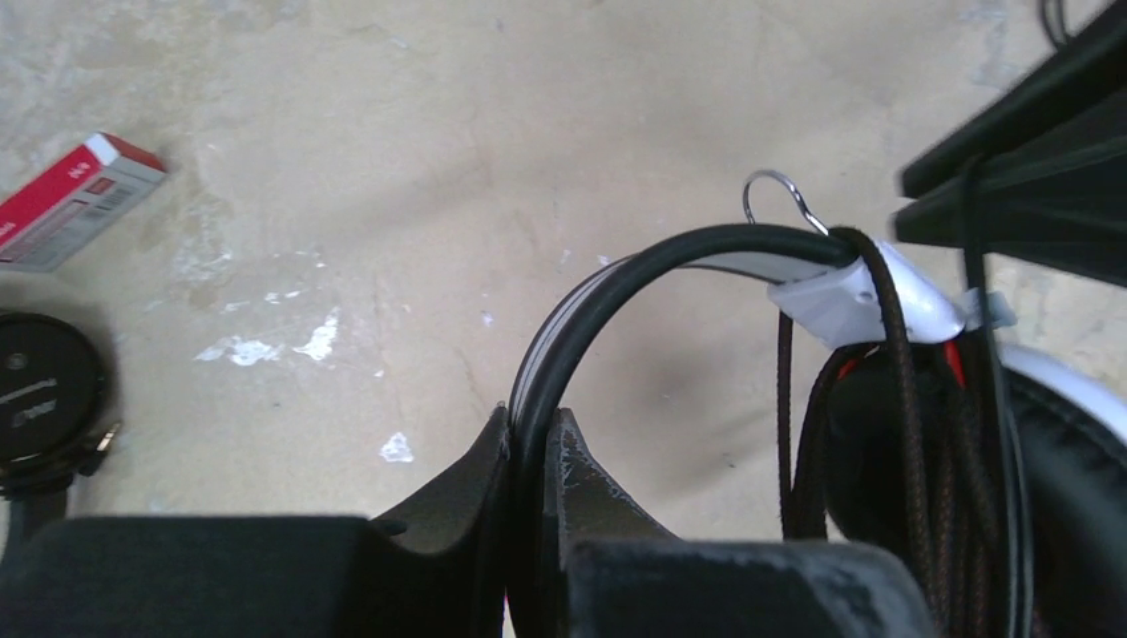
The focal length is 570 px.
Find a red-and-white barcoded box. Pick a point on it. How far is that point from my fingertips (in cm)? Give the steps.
Where the fingertips would meet: at (542, 421), depth ≈ 14.8 cm
Red-and-white barcoded box: at (106, 173), depth ≈ 24.8 cm
Forward = object depth - fingertip depth = 24.8 - 14.8 = 10.0 cm
Right of the fingertips ≈ -19.7 cm
Down from the fingertips ≈ -9.1 cm
Straight-line distance = √(forward² + right² + down²) = √(10.0² + (-19.7)² + (-9.1)²) = 23.9 cm
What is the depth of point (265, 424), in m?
0.296
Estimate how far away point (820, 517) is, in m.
0.183
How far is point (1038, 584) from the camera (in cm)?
13.4
